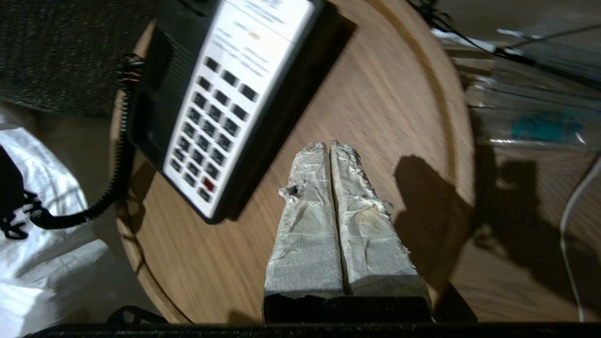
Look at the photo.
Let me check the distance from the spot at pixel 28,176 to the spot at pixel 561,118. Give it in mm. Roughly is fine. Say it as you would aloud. Nine hundred two millimetres.
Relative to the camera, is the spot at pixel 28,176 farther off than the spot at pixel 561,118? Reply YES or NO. NO.
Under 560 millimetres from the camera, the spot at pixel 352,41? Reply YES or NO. YES.
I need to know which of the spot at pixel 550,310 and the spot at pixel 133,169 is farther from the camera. The spot at pixel 550,310.
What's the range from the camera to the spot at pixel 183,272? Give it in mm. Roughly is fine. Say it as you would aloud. Three hundred forty millimetres.
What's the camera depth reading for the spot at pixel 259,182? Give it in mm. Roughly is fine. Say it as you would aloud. Two hundred eighty-eight millimetres.
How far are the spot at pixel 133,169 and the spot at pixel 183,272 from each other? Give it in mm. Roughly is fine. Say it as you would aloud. One hundred forty-two millimetres.
